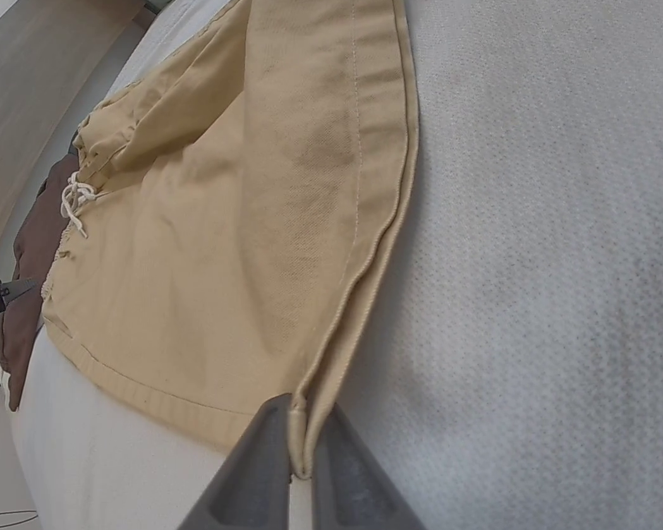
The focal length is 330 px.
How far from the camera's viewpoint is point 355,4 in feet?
0.382

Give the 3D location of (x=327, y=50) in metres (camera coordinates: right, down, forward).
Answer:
(0.000, -0.087, 0.116)

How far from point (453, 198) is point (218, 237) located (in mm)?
106

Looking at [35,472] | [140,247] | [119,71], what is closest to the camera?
[140,247]

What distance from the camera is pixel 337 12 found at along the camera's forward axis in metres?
0.118

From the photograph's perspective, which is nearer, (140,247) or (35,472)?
(140,247)

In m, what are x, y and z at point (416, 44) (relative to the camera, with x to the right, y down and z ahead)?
(0.038, -0.092, 0.119)

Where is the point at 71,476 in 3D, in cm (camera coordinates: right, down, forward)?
(-18.5, 16.3, 17.5)

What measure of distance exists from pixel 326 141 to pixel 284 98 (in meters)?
0.029

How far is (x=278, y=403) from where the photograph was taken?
8.3 cm

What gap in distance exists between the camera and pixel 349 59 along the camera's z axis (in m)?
0.113

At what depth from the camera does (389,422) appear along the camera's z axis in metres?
0.083

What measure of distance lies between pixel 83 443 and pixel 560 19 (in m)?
0.344

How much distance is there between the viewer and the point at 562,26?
83 millimetres

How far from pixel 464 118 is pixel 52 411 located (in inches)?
15.13

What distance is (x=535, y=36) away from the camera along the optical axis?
0.089 meters

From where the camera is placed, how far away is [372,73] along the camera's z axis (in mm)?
111

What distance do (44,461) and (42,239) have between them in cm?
33.3

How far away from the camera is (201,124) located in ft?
0.667

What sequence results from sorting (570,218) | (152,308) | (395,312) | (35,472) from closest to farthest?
(570,218) < (395,312) < (152,308) < (35,472)

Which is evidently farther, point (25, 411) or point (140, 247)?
point (25, 411)

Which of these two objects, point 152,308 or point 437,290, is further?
point 152,308

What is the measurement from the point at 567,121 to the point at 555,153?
11 mm
